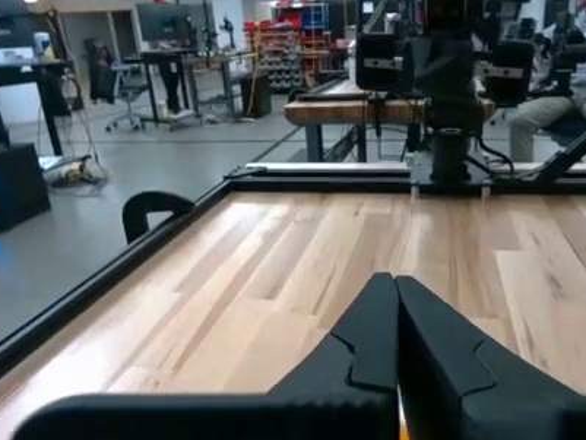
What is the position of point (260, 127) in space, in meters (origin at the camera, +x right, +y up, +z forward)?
(-0.330, 0.993, 5.198)

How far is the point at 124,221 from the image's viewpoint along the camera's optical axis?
0.715 metres

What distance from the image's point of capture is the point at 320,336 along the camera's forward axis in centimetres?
41.9

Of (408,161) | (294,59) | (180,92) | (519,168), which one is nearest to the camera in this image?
(519,168)

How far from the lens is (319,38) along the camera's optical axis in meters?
4.879

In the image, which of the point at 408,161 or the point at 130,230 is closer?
the point at 130,230

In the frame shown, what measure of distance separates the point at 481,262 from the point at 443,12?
10.65 inches

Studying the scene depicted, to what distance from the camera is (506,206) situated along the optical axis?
2.154 ft

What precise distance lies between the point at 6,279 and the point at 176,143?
8.156 feet

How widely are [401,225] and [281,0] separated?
15.773 ft

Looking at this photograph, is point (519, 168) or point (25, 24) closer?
point (519, 168)

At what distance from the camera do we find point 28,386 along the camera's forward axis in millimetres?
406

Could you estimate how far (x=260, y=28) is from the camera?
4935 mm

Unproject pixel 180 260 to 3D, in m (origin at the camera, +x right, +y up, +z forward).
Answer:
(-0.134, -0.050, 0.597)

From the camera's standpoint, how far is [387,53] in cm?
51.1

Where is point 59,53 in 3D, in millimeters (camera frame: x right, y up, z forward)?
(-1967, 1419, 4292)

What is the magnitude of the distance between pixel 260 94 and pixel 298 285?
198.18 inches

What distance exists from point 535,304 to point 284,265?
0.276 meters

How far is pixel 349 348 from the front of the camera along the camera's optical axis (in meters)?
0.070

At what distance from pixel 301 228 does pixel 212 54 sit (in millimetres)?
4966

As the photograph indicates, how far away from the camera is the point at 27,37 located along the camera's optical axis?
13.347 ft

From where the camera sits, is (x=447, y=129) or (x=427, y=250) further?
(x=447, y=129)

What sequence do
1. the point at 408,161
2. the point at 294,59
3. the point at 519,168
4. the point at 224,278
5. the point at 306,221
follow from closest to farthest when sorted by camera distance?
the point at 224,278 < the point at 306,221 < the point at 519,168 < the point at 408,161 < the point at 294,59
